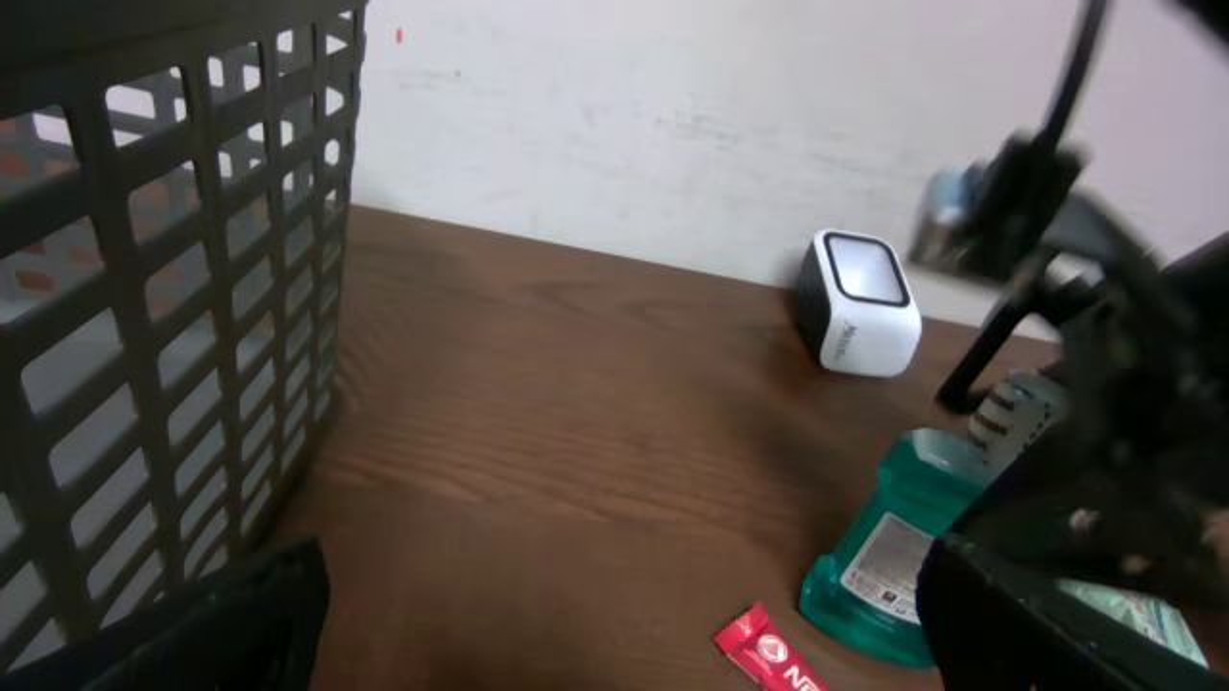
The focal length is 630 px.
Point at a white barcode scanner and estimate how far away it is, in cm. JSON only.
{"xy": [859, 319], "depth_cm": 52.9}
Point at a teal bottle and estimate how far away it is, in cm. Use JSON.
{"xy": [855, 603], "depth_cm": 31.6}
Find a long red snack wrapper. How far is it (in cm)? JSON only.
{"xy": [753, 643], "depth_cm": 31.3}
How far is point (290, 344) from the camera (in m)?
0.26
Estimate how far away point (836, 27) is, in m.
0.54
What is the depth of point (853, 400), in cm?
52.4
